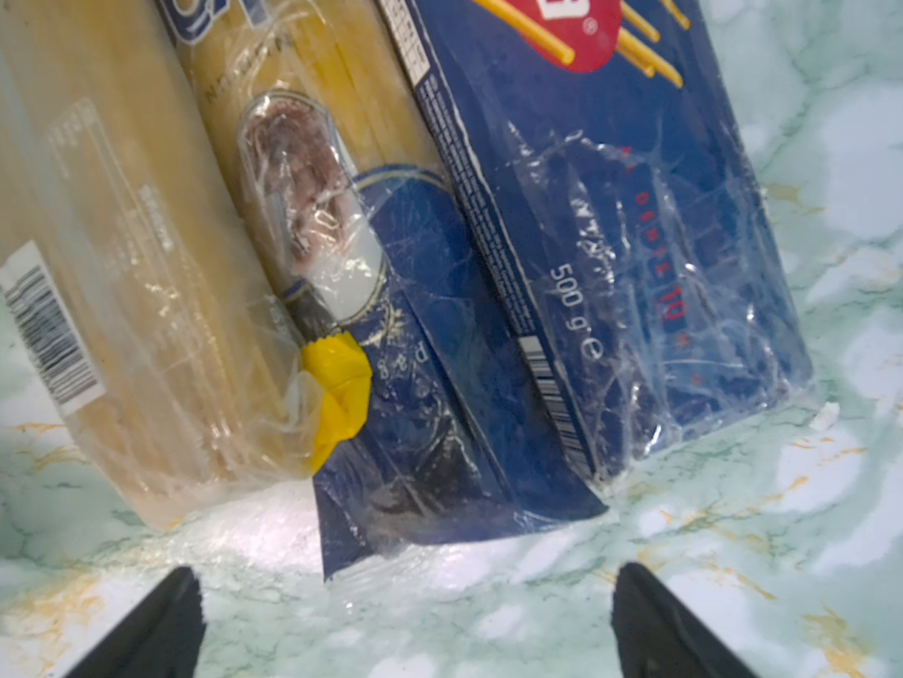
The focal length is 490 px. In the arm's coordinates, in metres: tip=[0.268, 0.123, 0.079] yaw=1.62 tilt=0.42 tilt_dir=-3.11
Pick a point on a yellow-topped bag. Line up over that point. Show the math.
Yellow-topped bag: pixel (70, 185)
Going straight down, the gripper lands at: (398, 515)
Gap right in the picture ≈ -0.069 m
Gap up in the picture ≈ 0.075 m
Picture right, in the arm's axes = (cos(yaw), sin(yaw)) = (cos(1.62), sin(1.62)) = (-0.049, 0.999)
Picture up, in the arm's axes = (-sin(yaw), cos(yaw)) = (-0.999, -0.049)
Move = gap right * picture right + gap up * picture up = -0.069 * (-0.049, 0.999) + 0.075 * (-0.999, -0.049) = (-0.072, -0.073) m
New position = tip + move = (0.268, 0.123) + (-0.072, -0.073) = (0.196, 0.050) m
Length of the move = sqrt((-0.072)^2 + (-0.073)^2) = 0.103 m
Lined up before the move (within 0.02 m)? 0.103 >= 0.02, so no
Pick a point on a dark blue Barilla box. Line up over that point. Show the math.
Dark blue Barilla box: pixel (615, 185)
Going straight down, the gripper lands at: (398, 515)
Gap right in the picture ≈ 0.050 m
Gap up in the picture ≈ 0.076 m
Picture right, in the arm's axes = (cos(yaw), sin(yaw)) = (cos(1.62), sin(1.62)) = (-0.049, 0.999)
Picture up, in the arm's axes = (-sin(yaw), cos(yaw)) = (-0.999, -0.049)
Move = gap right * picture right + gap up * picture up = 0.050 * (-0.049, 0.999) + 0.076 * (-0.999, -0.049) = (-0.078, 0.046) m
New position = tip + move = (0.268, 0.123) + (-0.078, 0.046) = (0.190, 0.169) m
Length of the move = sqrt((-0.078)^2 + 0.046^2) = 0.091 m
Lined up before the move (within 0.02 m)? 0.091 >= 0.02, so no
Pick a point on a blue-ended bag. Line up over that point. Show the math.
Blue-ended bag: pixel (347, 223)
Going straight down, the gripper lands at: (398, 515)
Gap right in the picture ≈ -0.012 m
Gap up in the picture ≈ 0.069 m
Picture right, in the arm's axes = (cos(yaw), sin(yaw)) = (cos(1.62), sin(1.62)) = (-0.049, 0.999)
Picture up, in the arm's axes = (-sin(yaw), cos(yaw)) = (-0.999, -0.049)
Move = gap right * picture right + gap up * picture up = -0.012 * (-0.049, 0.999) + 0.069 * (-0.999, -0.049) = (-0.068, -0.015) m
New position = tip + move = (0.268, 0.123) + (-0.068, -0.015) = (0.200, 0.108) m
Length of the move = sqrt((-0.068)^2 + (-0.015)^2) = 0.070 m
Lined up before the move (within 0.02 m)? 0.070 >= 0.02, so no
